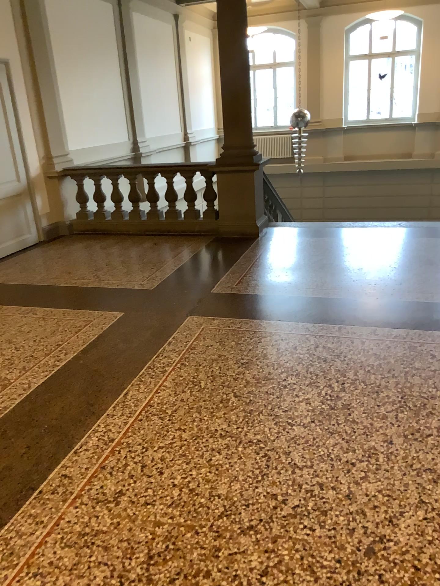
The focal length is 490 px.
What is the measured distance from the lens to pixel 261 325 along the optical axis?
355 centimetres

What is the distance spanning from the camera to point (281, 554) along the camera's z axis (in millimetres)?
1716

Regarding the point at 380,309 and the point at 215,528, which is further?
the point at 380,309

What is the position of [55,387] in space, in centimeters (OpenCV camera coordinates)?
(-98, 60, 290)

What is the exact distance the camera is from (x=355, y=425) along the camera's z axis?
7.77ft

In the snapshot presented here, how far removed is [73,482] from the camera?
6.94ft

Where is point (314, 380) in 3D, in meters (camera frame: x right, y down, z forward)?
(0.55, 0.54, 2.79)

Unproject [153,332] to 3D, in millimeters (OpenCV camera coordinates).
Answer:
(-477, 331, 3543)

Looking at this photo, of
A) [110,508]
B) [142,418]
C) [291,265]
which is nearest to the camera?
[110,508]

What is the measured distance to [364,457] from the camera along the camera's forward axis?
7.06ft

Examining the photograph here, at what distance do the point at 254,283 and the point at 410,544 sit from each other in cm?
285

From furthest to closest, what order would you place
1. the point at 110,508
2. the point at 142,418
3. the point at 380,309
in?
the point at 380,309 → the point at 142,418 → the point at 110,508

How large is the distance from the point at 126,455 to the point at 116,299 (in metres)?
2.09

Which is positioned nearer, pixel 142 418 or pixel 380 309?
pixel 142 418

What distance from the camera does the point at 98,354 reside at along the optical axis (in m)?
3.26

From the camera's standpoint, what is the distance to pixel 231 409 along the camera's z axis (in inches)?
101

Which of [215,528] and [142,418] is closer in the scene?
[215,528]

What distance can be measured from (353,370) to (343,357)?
179mm

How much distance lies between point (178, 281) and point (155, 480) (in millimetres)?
2603

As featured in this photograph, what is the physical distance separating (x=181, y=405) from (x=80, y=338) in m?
1.22

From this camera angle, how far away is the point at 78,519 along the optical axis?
6.30 ft

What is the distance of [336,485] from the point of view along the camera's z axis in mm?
2008

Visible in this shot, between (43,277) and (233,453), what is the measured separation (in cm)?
330
